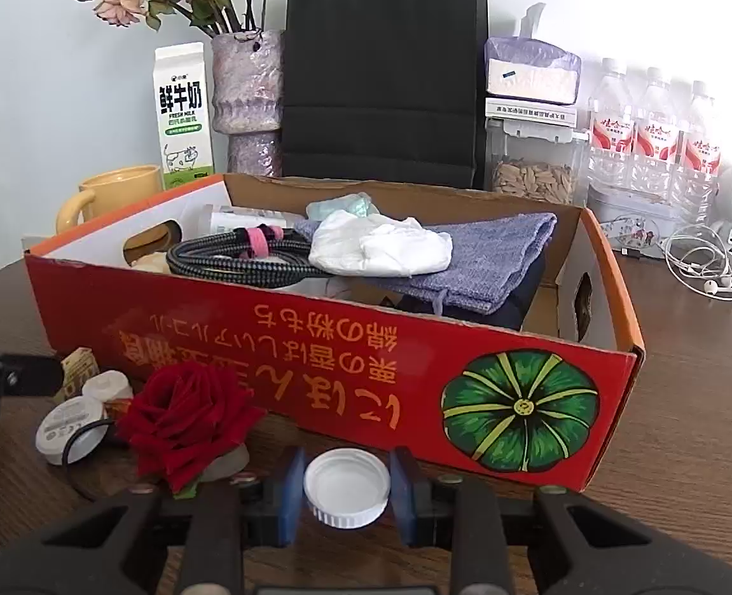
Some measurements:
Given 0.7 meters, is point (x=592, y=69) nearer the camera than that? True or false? True.
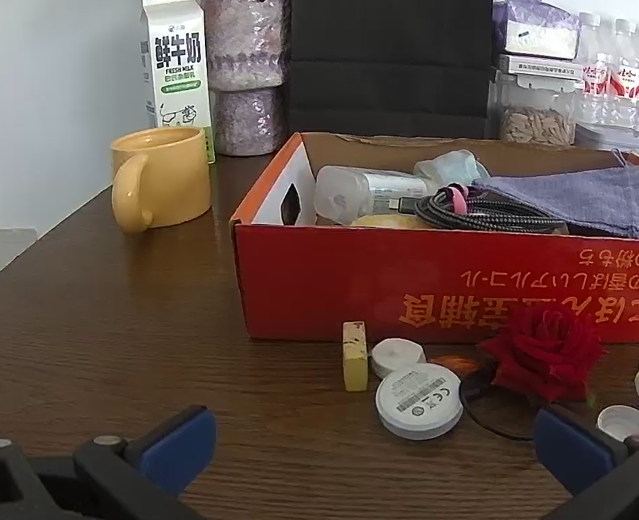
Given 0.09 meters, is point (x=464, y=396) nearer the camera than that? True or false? False.
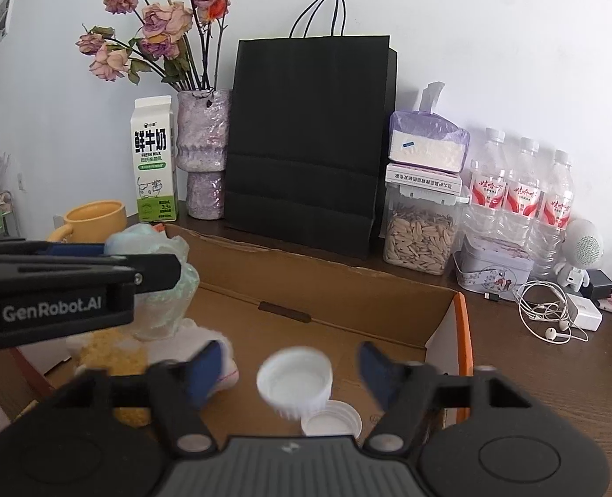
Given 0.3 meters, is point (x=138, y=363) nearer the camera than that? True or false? True.
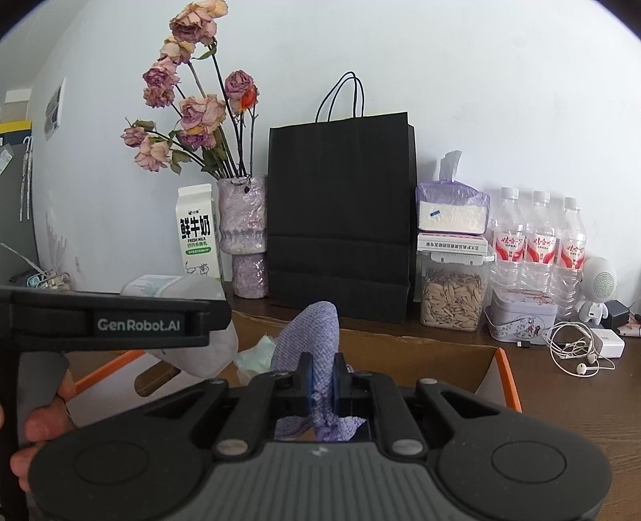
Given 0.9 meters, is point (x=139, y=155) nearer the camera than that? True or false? True.
